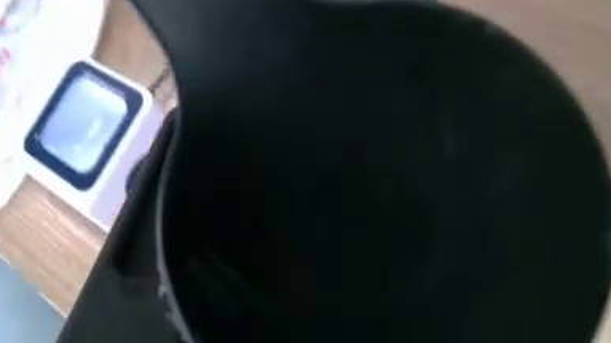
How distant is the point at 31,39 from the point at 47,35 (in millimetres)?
19

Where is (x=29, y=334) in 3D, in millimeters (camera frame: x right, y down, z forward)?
(-609, 362, 1098)

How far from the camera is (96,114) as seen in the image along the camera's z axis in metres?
0.386

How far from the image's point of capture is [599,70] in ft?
1.364

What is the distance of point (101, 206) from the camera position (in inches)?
14.96

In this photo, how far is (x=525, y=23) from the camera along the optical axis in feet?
1.439

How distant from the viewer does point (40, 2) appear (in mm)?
516

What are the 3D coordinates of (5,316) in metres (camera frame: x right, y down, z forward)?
(-0.679, 0.332, 1.116)

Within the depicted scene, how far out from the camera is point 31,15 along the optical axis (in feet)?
1.680

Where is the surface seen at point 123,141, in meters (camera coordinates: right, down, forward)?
(-0.135, -0.022, 0.373)

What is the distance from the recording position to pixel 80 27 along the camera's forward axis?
46.0cm

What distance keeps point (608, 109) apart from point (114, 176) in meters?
0.365

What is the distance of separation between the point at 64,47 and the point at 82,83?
107 mm

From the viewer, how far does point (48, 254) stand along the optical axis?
41.9cm

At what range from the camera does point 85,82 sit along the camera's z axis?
0.394 meters
